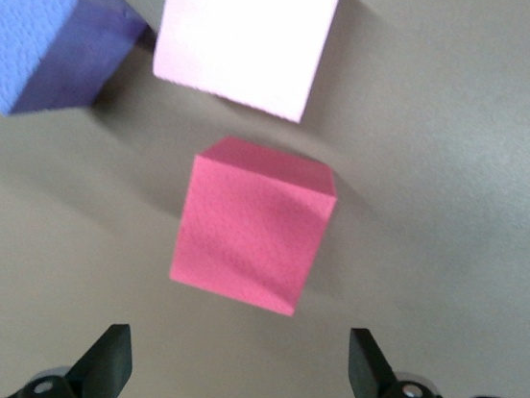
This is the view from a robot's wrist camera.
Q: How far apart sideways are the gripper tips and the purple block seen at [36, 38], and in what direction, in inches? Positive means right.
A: -3.0
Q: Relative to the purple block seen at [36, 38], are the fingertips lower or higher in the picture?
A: lower
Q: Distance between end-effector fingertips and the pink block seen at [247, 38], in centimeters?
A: 12.6
